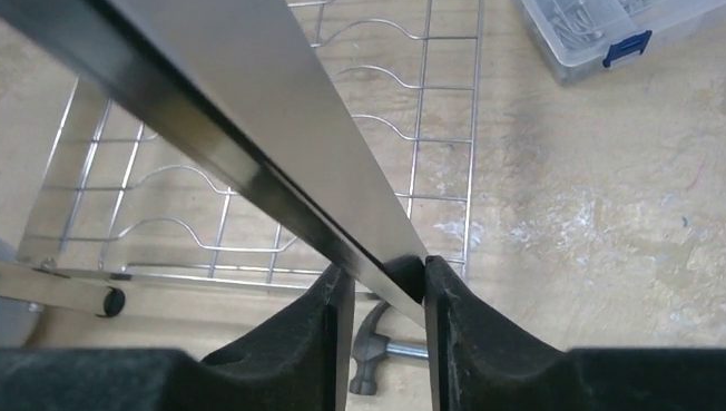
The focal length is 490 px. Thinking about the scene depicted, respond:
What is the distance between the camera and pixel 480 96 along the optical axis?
357 mm

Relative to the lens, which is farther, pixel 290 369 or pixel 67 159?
pixel 67 159

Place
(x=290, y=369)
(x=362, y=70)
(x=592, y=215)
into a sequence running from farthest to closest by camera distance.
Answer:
(x=362, y=70), (x=592, y=215), (x=290, y=369)

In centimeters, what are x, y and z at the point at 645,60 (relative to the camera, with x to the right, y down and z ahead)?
(20.3, -10.4, 33.4)

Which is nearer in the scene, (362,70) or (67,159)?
(362,70)

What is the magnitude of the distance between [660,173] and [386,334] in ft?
0.688

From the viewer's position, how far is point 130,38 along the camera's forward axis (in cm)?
5.0

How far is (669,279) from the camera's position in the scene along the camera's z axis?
11.16 inches

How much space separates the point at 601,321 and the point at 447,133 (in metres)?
0.165

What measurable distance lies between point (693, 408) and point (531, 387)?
0.014m

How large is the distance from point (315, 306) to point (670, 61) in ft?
1.133

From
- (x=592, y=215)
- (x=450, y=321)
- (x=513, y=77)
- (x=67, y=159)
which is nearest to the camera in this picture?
(x=450, y=321)

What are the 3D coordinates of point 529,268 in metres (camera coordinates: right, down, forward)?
(0.109, 0.041, 0.307)

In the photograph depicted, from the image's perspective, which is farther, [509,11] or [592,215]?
[509,11]

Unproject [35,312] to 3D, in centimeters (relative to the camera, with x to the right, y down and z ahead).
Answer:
(-24.0, 7.9, 36.6)

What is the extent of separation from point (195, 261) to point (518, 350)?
13.07 inches

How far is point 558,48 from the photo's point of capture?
314mm

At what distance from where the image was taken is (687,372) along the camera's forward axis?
32 mm

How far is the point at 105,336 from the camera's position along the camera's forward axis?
369mm

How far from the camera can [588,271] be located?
0.975 ft

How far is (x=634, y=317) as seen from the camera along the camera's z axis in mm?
282

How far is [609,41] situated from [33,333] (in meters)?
0.468

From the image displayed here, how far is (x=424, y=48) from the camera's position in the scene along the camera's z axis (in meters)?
0.383
